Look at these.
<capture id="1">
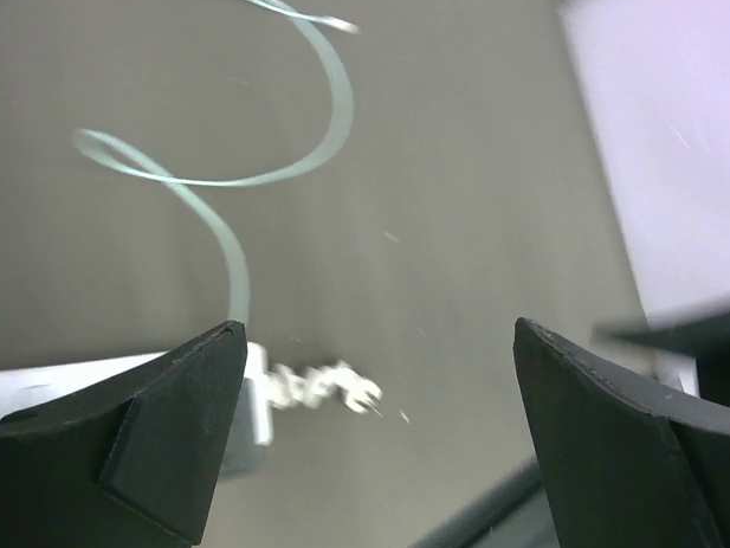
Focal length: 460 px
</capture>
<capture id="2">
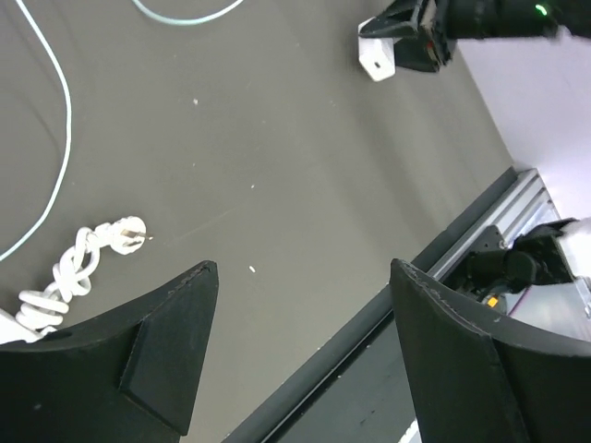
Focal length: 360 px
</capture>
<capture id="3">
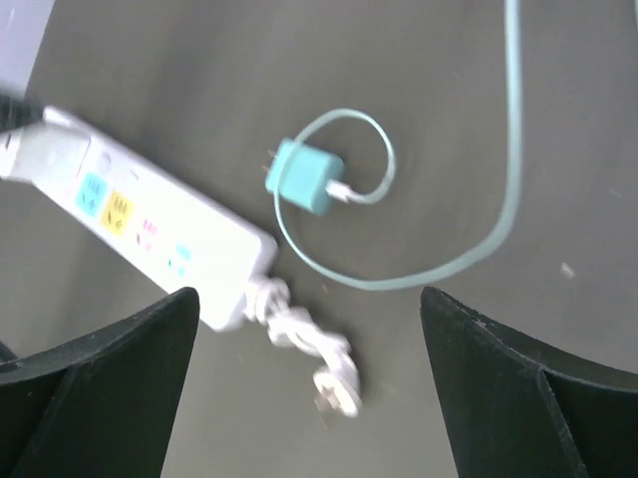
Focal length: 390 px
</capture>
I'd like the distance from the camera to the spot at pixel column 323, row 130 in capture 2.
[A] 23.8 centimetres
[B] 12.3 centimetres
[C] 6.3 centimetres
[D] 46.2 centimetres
[D] 46.2 centimetres
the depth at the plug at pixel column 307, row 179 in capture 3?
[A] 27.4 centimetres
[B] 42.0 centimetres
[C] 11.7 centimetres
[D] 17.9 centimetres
[A] 27.4 centimetres
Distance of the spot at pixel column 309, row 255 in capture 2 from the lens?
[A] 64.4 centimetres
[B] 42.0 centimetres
[B] 42.0 centimetres
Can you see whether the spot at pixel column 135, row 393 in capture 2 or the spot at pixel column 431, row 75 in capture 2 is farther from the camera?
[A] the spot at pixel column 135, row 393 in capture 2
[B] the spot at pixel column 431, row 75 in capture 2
[B] the spot at pixel column 431, row 75 in capture 2
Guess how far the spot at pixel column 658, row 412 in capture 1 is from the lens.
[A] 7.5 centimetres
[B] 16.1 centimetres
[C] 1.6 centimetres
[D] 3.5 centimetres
[A] 7.5 centimetres
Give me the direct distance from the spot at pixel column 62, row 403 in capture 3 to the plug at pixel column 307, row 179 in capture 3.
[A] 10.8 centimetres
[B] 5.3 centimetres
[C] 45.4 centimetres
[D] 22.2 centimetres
[D] 22.2 centimetres
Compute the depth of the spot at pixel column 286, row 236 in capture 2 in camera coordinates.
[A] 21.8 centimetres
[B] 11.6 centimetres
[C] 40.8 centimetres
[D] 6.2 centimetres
[C] 40.8 centimetres
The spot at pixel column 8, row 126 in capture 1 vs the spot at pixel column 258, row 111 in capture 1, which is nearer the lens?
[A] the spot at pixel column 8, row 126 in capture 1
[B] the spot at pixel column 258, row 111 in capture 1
[A] the spot at pixel column 8, row 126 in capture 1
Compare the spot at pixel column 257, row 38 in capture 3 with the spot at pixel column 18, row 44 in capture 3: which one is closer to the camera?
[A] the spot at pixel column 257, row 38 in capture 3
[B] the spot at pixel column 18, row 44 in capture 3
[A] the spot at pixel column 257, row 38 in capture 3
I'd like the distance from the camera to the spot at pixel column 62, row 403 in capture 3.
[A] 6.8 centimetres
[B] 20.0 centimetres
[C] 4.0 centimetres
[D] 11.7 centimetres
[A] 6.8 centimetres
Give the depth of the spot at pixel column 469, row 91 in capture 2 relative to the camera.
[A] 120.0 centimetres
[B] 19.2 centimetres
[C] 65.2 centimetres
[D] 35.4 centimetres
[C] 65.2 centimetres
